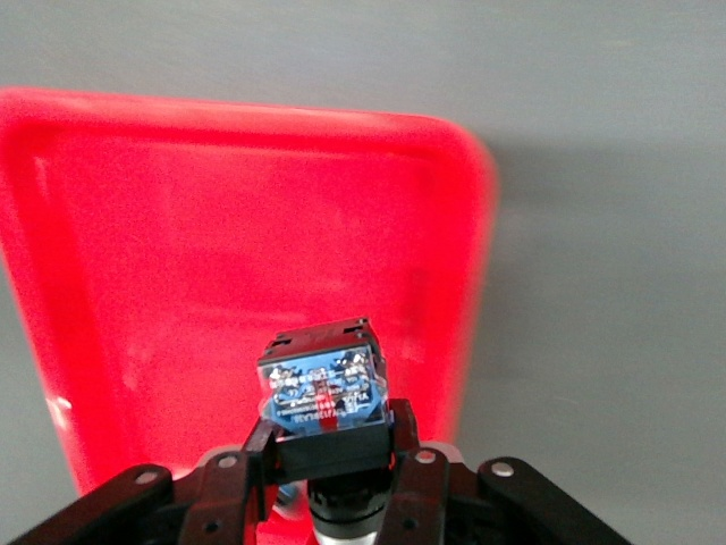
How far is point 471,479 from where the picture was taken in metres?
0.114

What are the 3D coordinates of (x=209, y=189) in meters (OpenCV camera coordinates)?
(-0.090, -0.050, 0.251)

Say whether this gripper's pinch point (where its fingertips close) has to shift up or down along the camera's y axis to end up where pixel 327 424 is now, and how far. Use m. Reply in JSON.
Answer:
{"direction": "up", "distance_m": 0.019}

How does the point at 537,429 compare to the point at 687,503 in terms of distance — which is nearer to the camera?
the point at 537,429

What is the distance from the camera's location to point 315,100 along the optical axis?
0.229m

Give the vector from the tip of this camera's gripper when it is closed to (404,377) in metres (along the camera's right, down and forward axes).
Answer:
(0.036, 0.006, 0.136)

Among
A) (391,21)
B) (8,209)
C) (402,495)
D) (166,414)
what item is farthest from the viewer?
(166,414)

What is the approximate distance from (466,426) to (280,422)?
0.219m

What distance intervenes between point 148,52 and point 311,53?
0.084 m

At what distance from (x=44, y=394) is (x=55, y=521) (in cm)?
28.8

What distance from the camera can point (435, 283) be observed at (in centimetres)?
26.7

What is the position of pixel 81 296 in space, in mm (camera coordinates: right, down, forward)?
(-183, 12, 279)

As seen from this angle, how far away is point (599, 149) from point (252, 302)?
220 millimetres

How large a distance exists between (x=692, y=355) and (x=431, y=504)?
0.279 meters

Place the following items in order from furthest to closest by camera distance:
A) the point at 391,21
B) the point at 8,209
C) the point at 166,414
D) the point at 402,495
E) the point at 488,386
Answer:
1. the point at 166,414
2. the point at 488,386
3. the point at 8,209
4. the point at 391,21
5. the point at 402,495

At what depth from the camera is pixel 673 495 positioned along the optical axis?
33.7cm

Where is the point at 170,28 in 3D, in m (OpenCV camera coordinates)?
(-0.098, -0.124, 0.218)

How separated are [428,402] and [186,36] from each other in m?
0.256

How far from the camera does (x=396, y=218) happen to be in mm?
254

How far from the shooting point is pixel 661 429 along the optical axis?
1.021 feet

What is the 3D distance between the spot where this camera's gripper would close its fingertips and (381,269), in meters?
0.125

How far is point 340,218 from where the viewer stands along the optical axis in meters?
0.255

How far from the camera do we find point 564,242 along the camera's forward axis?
25.7 cm

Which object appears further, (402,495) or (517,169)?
(517,169)

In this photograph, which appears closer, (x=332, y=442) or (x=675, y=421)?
(x=332, y=442)

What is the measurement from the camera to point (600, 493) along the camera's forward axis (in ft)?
1.115

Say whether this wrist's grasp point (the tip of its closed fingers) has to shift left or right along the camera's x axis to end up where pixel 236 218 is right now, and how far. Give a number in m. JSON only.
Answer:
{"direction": "left", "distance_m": 0.066}
